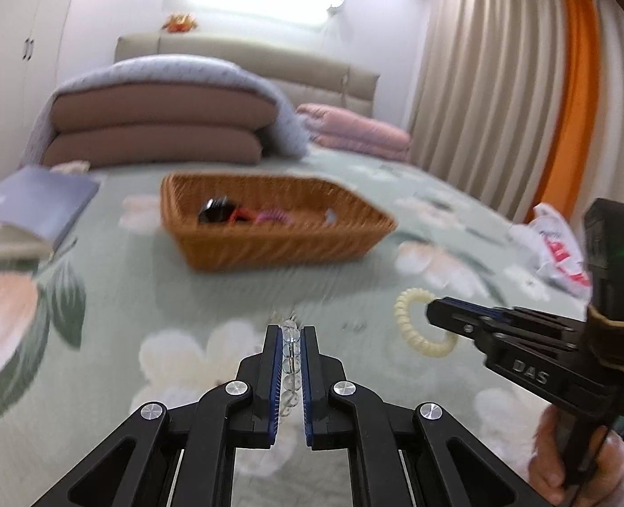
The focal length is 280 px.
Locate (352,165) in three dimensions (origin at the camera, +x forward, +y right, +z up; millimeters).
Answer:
(1053, 163, 349)

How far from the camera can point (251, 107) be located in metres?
0.674

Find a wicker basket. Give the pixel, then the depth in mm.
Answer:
[344, 242], 335 mm

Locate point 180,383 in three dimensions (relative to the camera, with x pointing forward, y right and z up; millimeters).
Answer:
(165, -92, -93)

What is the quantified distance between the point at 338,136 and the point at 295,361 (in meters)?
1.427

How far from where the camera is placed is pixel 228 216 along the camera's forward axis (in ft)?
1.009

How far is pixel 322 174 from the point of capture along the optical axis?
2.583 feet

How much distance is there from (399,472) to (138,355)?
0.202 meters

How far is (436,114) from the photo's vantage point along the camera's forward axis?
1880 millimetres

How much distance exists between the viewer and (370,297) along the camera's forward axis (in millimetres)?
309

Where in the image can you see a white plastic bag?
(554, 242)

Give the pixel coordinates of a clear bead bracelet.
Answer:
[290, 359]

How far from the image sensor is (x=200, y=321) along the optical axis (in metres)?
0.222

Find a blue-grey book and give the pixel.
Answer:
(35, 202)

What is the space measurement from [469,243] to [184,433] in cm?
66.2

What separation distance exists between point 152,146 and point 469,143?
6.496 ft

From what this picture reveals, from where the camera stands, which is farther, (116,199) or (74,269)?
(116,199)

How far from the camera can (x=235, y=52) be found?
1.356 meters

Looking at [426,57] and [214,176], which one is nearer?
[214,176]

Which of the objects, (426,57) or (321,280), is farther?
(426,57)

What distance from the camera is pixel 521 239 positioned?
68.7 centimetres
